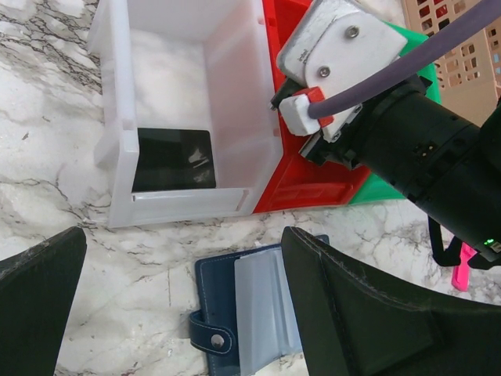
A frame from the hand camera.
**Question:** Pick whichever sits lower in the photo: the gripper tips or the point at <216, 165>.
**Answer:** the gripper tips

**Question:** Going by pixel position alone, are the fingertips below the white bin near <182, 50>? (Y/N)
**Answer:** Y

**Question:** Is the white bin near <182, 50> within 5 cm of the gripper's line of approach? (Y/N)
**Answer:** Y

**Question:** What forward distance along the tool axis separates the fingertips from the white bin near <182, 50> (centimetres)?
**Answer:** 21.9 cm

